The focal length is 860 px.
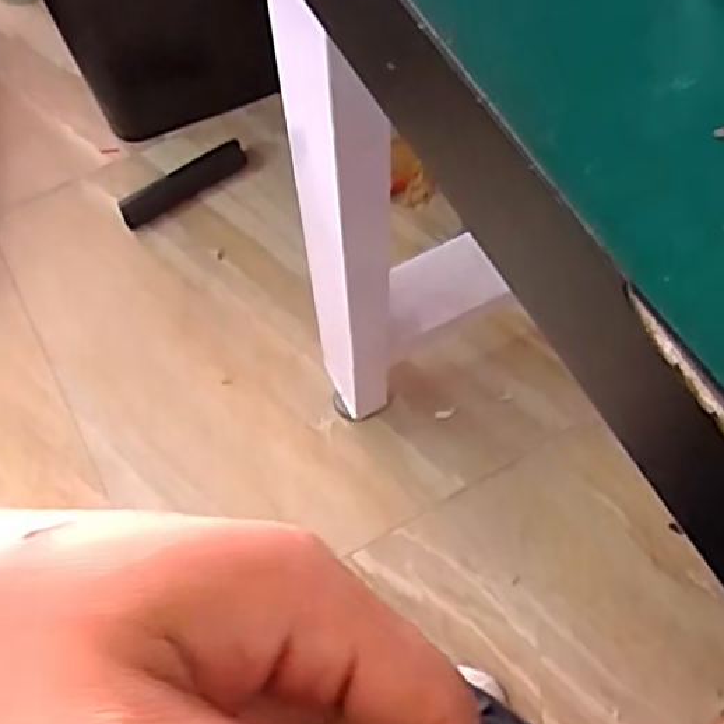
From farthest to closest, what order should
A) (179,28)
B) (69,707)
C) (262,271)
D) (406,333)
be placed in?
(262,271)
(179,28)
(406,333)
(69,707)

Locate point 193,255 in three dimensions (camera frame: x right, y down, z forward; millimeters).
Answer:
(-211, -134, 1075)

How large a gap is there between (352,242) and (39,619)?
538 millimetres

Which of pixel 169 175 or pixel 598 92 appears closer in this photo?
pixel 598 92

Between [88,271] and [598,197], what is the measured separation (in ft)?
3.352

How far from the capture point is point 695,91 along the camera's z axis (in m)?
0.143

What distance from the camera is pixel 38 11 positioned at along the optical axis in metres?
1.227

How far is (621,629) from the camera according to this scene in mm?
903

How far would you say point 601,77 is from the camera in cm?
14.3

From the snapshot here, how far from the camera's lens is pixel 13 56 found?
1.174 m

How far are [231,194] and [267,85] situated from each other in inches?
5.78

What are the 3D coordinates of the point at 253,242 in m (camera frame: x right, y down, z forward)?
(-0.136, -0.150, 1.074)

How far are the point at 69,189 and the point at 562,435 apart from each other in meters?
0.685

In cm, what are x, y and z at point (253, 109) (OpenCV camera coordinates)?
(-14.6, -33.9, 114.4)

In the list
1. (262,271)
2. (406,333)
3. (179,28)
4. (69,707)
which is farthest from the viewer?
(262,271)

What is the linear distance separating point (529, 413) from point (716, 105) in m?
0.879

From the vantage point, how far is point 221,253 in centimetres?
107.2

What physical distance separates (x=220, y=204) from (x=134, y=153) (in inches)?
5.58

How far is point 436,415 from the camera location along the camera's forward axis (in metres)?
1.011

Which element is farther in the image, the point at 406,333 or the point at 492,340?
the point at 492,340

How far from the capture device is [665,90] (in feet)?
0.470

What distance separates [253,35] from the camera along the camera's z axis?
3.134ft

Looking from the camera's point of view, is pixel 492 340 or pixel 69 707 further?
pixel 492 340
